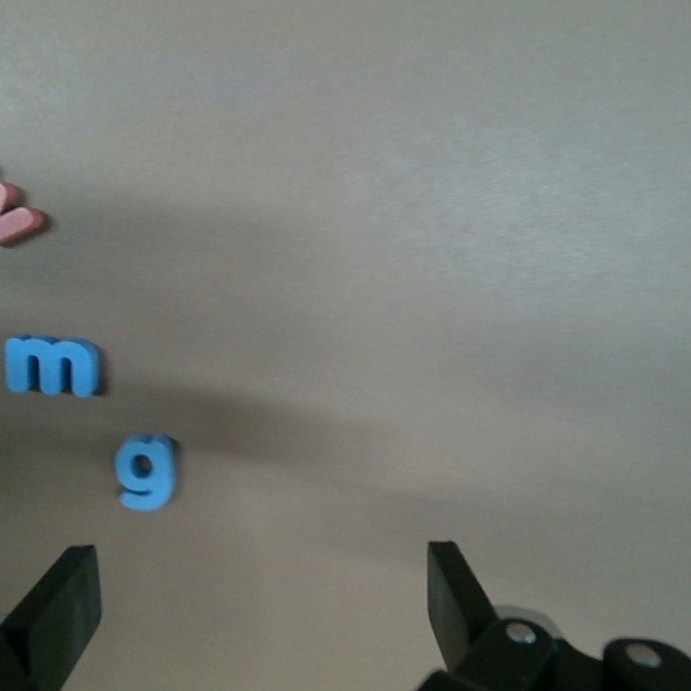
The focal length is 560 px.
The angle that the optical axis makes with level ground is 77°.
